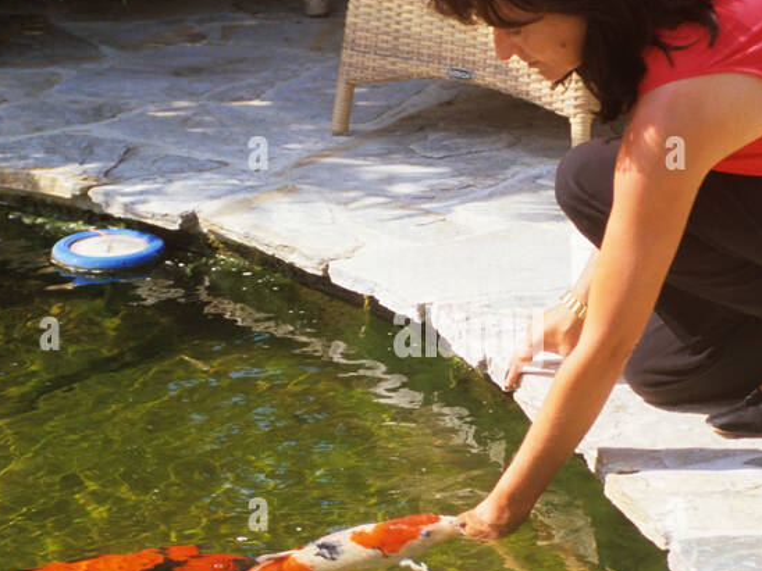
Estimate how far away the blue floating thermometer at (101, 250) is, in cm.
470.7
